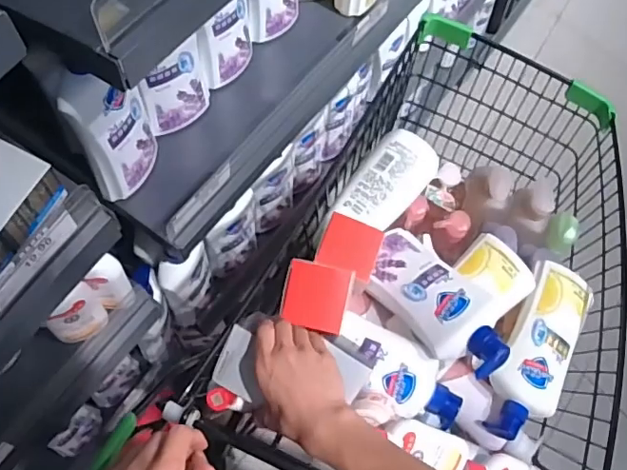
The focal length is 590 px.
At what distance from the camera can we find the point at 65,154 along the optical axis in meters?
0.70

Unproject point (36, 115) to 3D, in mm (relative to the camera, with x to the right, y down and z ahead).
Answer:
(-358, -171, 708)

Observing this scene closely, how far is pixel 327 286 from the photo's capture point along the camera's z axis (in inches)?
24.34

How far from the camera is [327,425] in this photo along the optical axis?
47.4 centimetres

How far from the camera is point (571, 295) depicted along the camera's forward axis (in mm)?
738

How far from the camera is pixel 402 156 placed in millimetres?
795

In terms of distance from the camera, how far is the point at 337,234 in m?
0.70

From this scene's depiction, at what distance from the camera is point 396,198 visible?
780 millimetres

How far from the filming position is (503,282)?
29.12 inches

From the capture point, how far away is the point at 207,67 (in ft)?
2.31
